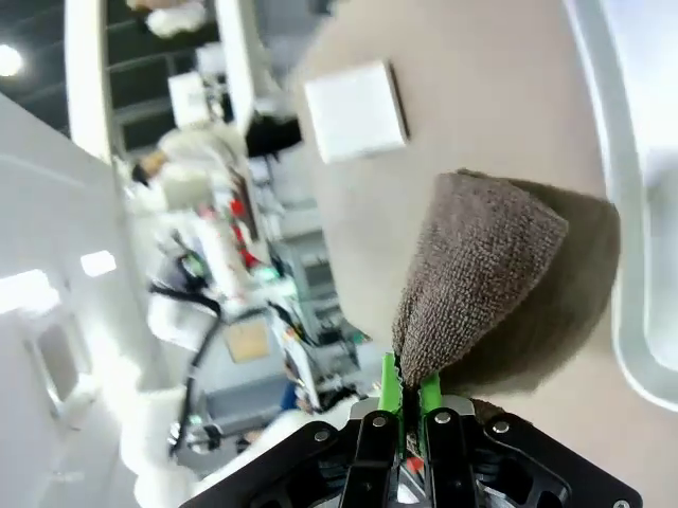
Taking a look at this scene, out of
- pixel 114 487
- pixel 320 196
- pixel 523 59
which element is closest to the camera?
pixel 523 59

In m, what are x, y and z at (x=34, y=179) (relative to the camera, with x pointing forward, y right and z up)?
(2.501, -2.503, 0.721)

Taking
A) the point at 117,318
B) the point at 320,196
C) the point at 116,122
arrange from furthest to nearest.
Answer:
the point at 116,122
the point at 117,318
the point at 320,196

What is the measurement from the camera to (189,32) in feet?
14.68

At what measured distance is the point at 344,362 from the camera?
2.36 meters

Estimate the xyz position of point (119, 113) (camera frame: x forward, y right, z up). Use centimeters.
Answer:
(459.5, -301.6, 213.9)

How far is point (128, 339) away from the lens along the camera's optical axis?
3.99m

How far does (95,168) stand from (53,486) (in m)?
3.88

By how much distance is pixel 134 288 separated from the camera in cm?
474.7

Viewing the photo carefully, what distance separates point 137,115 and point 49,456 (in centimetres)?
455.8

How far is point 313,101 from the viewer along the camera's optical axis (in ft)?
1.54

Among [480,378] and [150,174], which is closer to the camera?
[480,378]

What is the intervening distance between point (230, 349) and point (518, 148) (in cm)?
298.7

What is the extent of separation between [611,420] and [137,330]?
16.260ft

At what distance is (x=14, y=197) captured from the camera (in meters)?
2.14

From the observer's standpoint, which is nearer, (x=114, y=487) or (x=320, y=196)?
(x=320, y=196)

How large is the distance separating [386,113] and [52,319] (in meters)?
3.01

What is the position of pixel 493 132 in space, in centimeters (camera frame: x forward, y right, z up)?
(31.7, 14.5, 12.0)

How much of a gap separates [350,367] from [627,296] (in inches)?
87.44

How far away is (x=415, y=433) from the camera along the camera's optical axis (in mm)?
111

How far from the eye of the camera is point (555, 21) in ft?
0.68

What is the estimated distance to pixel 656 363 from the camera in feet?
0.66
